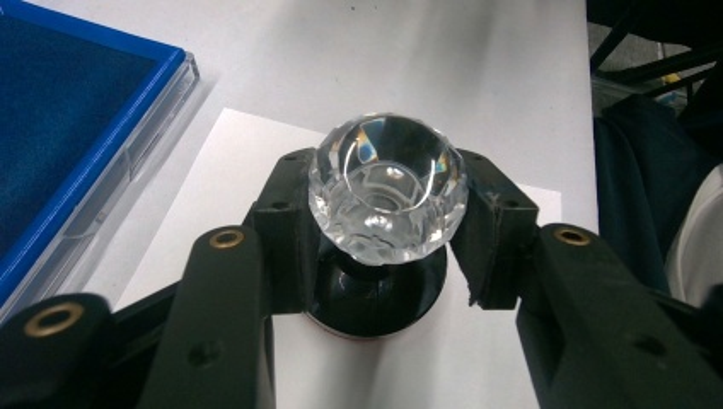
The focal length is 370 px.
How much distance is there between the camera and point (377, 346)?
0.406 feet

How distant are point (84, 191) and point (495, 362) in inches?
5.86

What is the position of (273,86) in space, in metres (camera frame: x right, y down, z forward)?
(-0.040, -0.054, 0.168)

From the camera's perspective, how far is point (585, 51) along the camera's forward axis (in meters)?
0.202

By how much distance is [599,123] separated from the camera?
0.936 ft

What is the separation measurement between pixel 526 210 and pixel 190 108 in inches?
5.66

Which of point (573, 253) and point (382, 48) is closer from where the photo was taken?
point (573, 253)

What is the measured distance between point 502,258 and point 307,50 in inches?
5.88

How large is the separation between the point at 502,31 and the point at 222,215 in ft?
0.573

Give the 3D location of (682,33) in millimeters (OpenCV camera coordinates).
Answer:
(997, -534, 1144)

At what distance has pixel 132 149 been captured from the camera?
0.135 metres

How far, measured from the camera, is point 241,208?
0.458 ft

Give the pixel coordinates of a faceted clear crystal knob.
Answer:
[389, 186]

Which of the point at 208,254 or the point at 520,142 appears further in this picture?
the point at 520,142

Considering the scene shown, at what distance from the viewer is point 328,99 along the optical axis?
16.8 centimetres

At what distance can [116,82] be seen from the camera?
14.1 centimetres

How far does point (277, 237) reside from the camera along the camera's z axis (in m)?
0.072

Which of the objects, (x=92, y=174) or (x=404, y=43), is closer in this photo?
(x=92, y=174)
